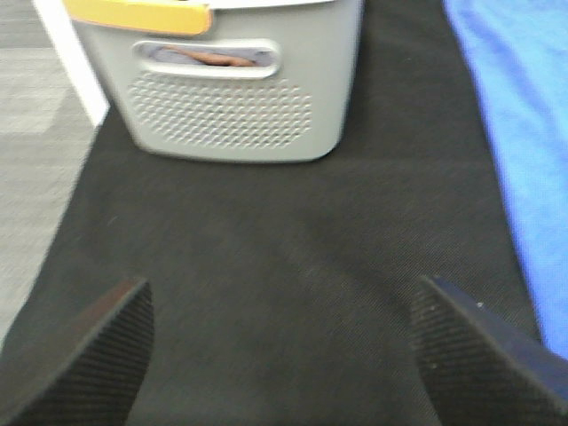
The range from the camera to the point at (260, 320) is 37.0 cm.
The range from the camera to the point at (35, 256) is 117.2 cm.
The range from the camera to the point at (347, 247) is 40.8 cm.
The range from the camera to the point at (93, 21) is 34.4 cm.
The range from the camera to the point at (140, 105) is 42.2 cm.
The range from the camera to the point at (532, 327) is 35.6 cm.
